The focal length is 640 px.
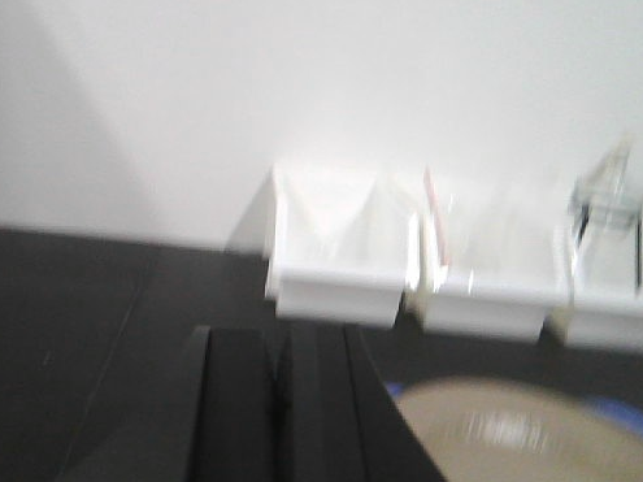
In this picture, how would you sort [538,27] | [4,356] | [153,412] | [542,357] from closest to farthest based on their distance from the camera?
[153,412], [4,356], [542,357], [538,27]

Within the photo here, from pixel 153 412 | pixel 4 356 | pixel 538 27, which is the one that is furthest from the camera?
pixel 538 27

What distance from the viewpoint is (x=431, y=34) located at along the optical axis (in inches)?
32.79

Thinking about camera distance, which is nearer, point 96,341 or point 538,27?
point 96,341

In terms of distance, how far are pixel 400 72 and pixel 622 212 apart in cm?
32.0

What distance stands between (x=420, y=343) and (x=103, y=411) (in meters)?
0.33

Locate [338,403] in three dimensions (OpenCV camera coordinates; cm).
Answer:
(0.2, 2.3, 9.2)

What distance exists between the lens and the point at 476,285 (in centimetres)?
70.6

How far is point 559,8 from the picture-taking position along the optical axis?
2.764 feet

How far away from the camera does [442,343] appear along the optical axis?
683 mm

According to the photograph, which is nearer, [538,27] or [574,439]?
[574,439]

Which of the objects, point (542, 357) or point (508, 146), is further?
point (508, 146)

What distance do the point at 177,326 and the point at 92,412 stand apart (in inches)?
6.33

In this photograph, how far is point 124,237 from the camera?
85.7 cm

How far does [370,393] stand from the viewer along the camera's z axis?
0.10m

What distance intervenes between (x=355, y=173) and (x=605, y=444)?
0.50 m

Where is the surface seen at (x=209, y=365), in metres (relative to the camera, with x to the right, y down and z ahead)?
(-0.018, 0.020, 0.102)

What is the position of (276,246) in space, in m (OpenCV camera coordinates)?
(-0.048, 0.006, 0.669)

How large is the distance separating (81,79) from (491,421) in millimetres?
631

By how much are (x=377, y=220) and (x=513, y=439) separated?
0.39 meters

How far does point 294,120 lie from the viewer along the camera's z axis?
33.31 inches

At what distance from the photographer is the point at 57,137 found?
810 millimetres

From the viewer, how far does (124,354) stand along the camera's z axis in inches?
22.49
